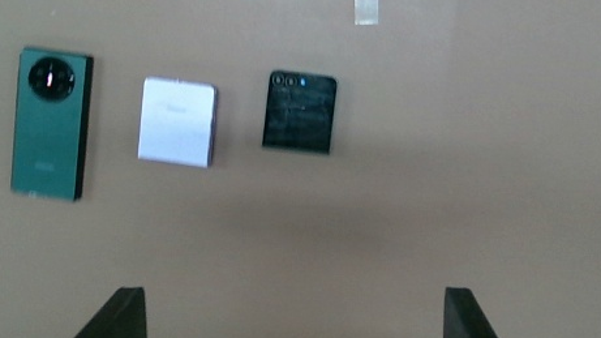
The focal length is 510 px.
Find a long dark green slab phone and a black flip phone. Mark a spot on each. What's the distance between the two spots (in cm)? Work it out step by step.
Long dark green slab phone: at (55, 77), depth ≈ 51.6 cm
Black flip phone: at (301, 97), depth ≈ 52.7 cm
Difference in the image plane ≈ 25.3 cm
Depth difference = 52.7 - 51.6 = 1.1 cm
Straight-line distance = √(difference in the image plane² + depth difference²) = √(25.3² + 1.1²) = 25.3 cm
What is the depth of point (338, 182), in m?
0.543
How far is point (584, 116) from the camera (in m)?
0.537
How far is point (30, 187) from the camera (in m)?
0.531
